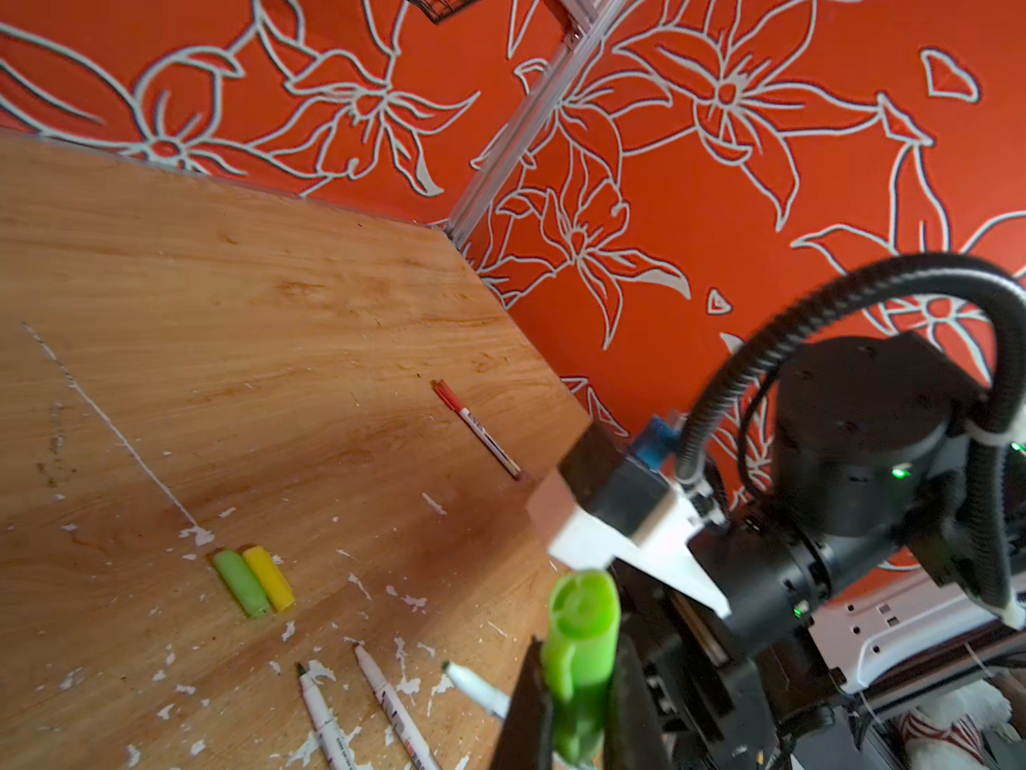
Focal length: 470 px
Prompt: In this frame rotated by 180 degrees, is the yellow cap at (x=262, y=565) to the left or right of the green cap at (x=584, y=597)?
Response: right

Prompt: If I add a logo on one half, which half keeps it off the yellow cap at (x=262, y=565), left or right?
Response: right

